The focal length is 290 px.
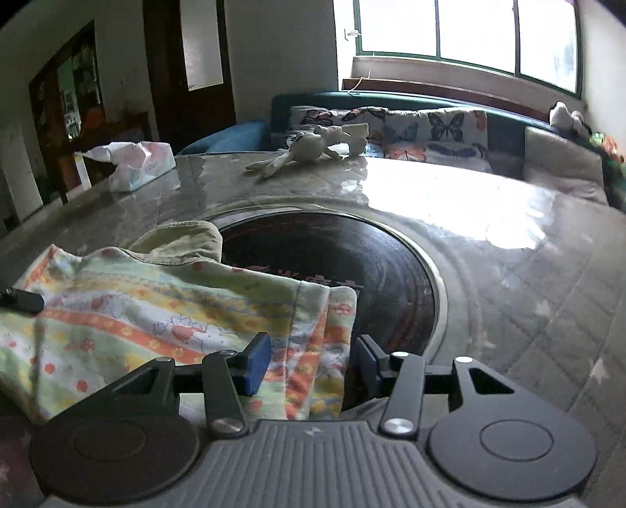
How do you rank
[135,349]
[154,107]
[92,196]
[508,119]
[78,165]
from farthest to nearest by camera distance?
[78,165] > [154,107] > [508,119] > [92,196] > [135,349]

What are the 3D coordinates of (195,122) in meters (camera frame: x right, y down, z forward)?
(-1.084, -1.339, 2.236)

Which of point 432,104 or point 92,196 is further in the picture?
point 432,104

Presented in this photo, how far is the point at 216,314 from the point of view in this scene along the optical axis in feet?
0.611

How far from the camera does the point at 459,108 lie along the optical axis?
4.247ft

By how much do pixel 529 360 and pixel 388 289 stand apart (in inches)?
4.76

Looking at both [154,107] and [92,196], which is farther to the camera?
[154,107]

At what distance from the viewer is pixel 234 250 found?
27.3cm

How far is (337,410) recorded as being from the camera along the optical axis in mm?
125

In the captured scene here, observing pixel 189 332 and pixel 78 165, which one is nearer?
pixel 189 332

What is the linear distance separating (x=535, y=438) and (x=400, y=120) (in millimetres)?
1665

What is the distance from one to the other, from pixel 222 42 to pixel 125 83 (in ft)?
3.923

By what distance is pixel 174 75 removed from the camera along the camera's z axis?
6.596 feet

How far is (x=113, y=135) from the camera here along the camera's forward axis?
1863 mm

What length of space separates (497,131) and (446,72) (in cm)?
86.3

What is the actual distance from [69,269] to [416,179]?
454mm

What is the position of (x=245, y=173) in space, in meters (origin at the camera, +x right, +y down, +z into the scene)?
(-0.112, -0.156, 0.444)

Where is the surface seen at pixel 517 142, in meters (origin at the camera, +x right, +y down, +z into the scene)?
(1.201, -0.754, 1.273)

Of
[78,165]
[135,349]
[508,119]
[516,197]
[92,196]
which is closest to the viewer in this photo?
[135,349]

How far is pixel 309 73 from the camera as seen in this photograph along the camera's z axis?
158.8 cm

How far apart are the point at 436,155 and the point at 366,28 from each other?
5.098 ft

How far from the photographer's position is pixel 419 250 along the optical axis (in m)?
0.253

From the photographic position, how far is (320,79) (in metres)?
1.602
